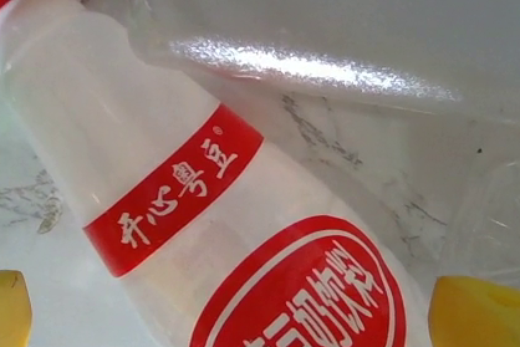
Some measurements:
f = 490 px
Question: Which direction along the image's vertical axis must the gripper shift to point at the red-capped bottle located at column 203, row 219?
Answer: up

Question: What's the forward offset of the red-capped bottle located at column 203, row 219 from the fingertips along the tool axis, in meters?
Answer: 0.007

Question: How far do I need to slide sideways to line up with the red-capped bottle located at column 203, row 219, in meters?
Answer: left 0.005

